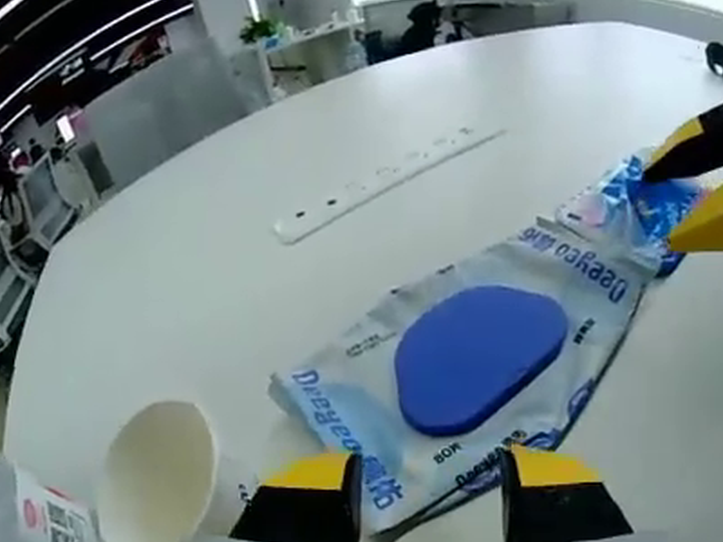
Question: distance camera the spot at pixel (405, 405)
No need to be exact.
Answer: 19 centimeters.

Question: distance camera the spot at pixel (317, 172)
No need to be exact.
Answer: 45 centimeters.

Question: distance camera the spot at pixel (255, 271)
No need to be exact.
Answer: 33 centimeters.

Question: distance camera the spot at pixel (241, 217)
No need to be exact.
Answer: 42 centimeters.

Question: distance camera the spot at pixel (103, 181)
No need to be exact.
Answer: 141 centimeters.

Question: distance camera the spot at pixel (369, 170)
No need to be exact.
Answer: 42 centimeters.

